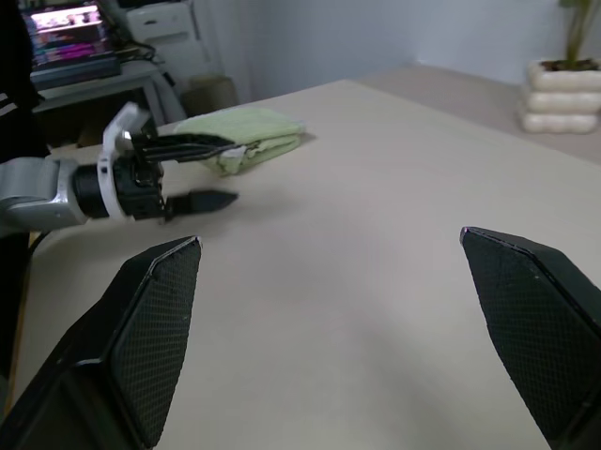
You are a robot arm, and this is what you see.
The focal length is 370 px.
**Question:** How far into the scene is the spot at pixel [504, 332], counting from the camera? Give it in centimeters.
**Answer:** Somewhere near 8.1 centimeters.

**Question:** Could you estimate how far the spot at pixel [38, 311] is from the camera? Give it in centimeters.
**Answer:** About 31.2 centimeters from the camera.

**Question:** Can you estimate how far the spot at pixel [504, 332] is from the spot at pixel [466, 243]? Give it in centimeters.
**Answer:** Straight line: 2.8 centimeters.

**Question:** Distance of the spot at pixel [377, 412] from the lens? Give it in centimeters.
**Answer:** That's 20.8 centimeters.

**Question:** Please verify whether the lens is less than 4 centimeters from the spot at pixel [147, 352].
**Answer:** No.

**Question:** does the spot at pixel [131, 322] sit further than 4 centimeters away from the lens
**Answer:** Yes.

